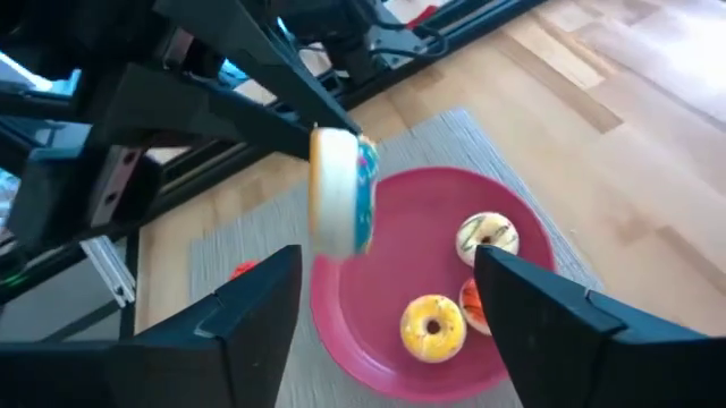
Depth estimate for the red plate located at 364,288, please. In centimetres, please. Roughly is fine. Roughly 33 centimetres.
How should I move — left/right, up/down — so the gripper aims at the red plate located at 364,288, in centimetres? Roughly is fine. 1 centimetre left and 13 centimetres down.
